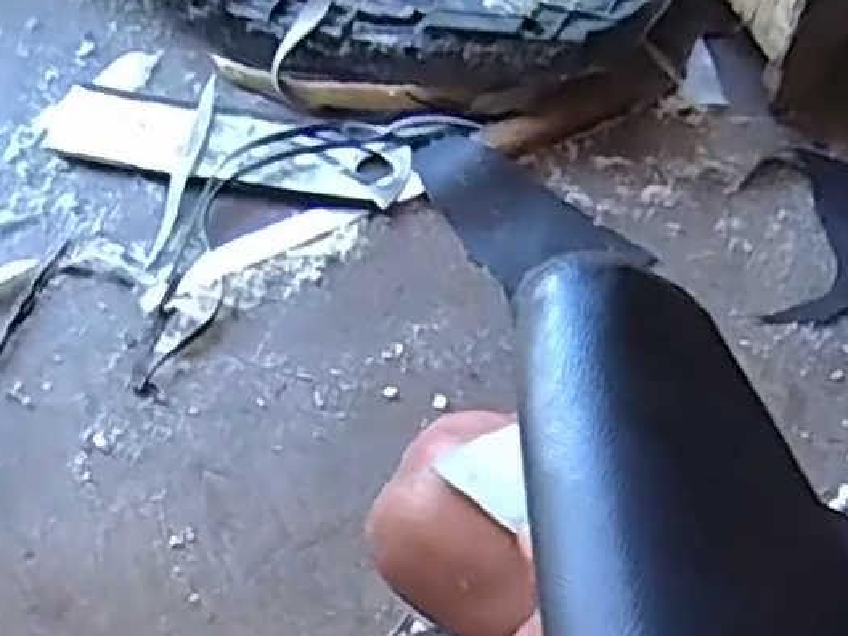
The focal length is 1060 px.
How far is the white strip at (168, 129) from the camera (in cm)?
89.3
